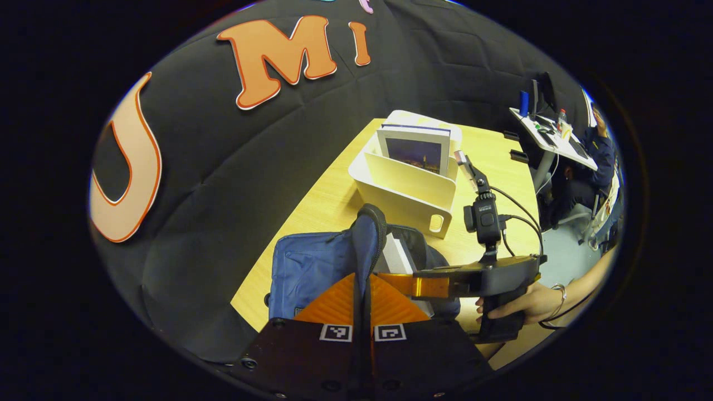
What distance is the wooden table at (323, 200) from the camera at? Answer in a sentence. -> The depth at the wooden table at (323, 200) is 59.9 cm.
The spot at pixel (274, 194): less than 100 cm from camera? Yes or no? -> yes
